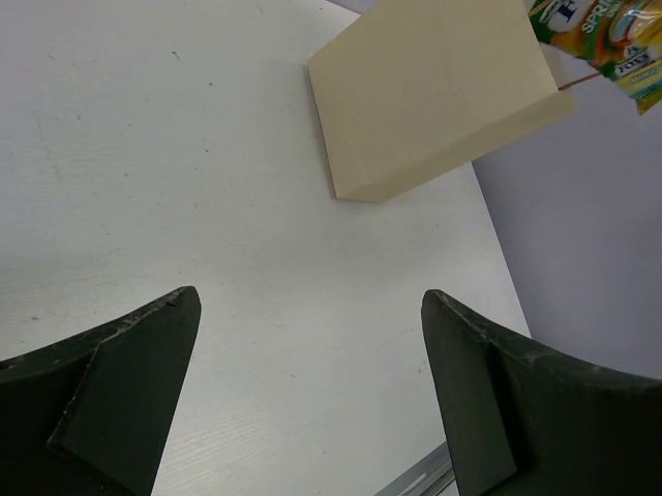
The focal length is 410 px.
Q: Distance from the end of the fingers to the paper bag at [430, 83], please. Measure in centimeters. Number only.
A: 36.0
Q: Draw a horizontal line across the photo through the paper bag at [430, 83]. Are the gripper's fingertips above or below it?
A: below
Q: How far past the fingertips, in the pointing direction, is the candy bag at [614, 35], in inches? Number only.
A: 11.5
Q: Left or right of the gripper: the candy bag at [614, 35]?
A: right
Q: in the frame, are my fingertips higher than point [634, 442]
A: yes
